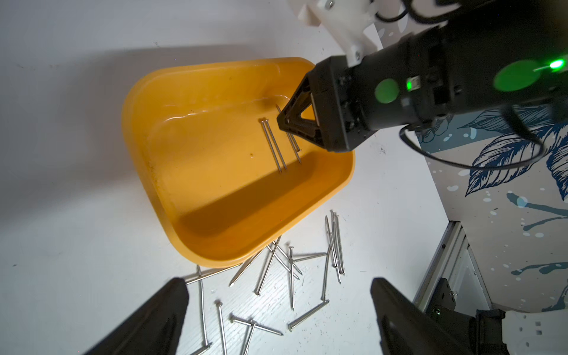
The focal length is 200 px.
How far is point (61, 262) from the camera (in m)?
0.157
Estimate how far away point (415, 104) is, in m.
0.126
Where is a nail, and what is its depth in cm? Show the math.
Position in the image: (318, 307)
Opposite edges: (288, 329), (325, 300)
Apparent span = √((325 - 288)² + (329 - 300)²) = 47 px
Real span ≈ 6.5 cm
Depth = focal length × real span / apparent span = 200 × 6.5 / 47 = 27.7 cm
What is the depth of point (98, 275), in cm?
16.8
